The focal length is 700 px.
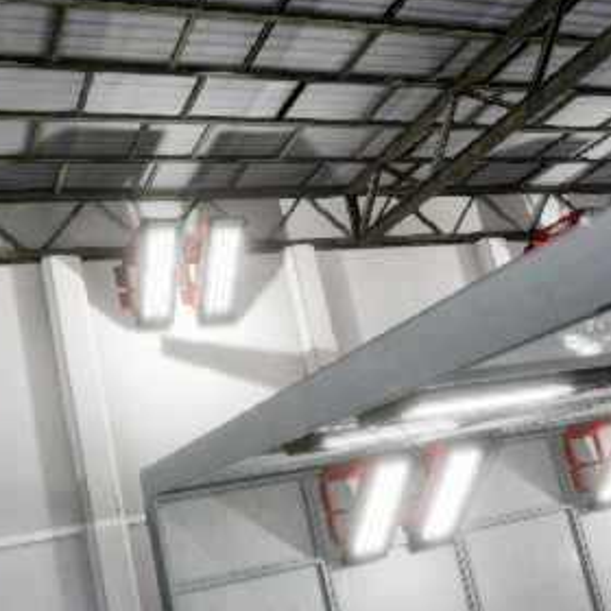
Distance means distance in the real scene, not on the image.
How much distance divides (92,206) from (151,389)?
9.96ft

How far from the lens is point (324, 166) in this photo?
12139 mm

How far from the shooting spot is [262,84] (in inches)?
381

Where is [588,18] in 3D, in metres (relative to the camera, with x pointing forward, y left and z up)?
(10.51, -3.43, 3.52)

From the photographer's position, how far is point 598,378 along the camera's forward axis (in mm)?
4619

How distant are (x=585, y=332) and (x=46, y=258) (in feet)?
26.8

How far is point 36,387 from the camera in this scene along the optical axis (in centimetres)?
929

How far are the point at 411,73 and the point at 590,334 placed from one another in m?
7.63

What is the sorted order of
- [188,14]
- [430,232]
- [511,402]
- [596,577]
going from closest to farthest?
1. [511,402]
2. [188,14]
3. [596,577]
4. [430,232]

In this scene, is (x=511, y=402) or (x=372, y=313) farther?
(x=372, y=313)

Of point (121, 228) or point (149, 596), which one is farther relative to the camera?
point (121, 228)

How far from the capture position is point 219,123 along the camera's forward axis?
10.1m

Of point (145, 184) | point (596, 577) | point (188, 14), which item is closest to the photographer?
point (188, 14)

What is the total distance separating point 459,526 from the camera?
888 cm

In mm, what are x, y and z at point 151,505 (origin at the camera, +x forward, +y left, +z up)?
(7399, 1721, -2228)

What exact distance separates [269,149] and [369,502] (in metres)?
5.83

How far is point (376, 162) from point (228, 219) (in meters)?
3.28

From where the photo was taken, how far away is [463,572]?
903cm

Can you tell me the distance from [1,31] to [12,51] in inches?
12.2

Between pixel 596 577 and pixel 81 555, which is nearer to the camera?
pixel 81 555

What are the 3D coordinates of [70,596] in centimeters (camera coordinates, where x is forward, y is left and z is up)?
(847, 312, -388)

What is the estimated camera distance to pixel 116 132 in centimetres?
966

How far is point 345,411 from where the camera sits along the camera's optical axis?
4.11 metres
